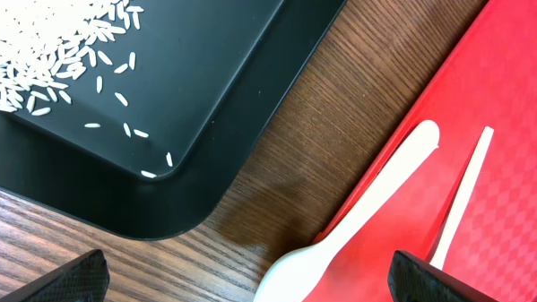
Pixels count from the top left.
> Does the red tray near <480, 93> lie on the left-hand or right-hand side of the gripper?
right
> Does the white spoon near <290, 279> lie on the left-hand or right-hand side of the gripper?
right
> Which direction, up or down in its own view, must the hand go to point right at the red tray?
up
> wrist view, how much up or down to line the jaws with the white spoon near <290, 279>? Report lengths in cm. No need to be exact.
down by 5 centimetres
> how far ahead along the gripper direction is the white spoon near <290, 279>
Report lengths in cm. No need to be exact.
approximately 4 centimetres
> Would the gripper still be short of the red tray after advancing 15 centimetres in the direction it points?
no
